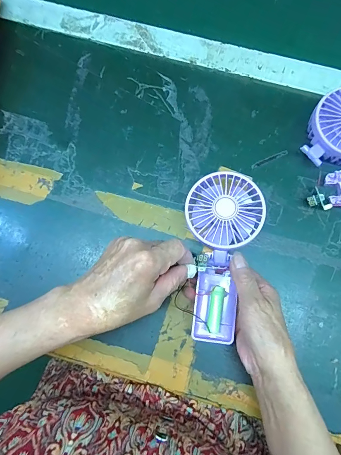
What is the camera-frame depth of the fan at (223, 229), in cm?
33.1
